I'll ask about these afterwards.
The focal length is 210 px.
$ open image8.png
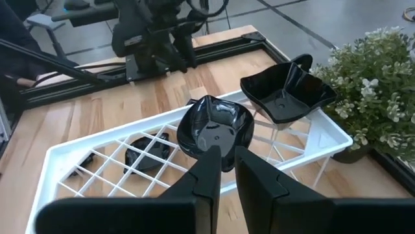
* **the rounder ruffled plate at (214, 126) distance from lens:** 239 millimetres
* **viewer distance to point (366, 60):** 259 millimetres
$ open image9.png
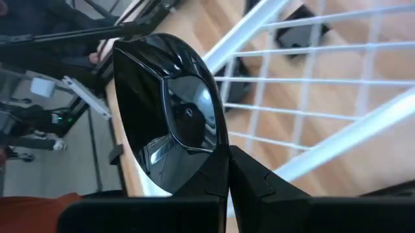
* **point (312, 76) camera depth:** 290 millimetres
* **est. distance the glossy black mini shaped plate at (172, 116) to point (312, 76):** 240 millimetres
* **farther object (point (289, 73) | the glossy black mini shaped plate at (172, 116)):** Point (289, 73)
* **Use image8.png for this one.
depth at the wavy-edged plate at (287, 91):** 282 millimetres
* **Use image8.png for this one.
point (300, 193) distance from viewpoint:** 60 millimetres
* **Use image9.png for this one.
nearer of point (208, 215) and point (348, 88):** Point (208, 215)
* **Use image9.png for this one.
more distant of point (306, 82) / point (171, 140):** Point (306, 82)
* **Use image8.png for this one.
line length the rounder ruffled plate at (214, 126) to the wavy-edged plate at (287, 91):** 118 millimetres
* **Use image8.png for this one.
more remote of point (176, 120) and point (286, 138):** Point (286, 138)
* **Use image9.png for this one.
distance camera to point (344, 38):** 275 millimetres
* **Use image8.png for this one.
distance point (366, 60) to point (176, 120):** 255 millimetres
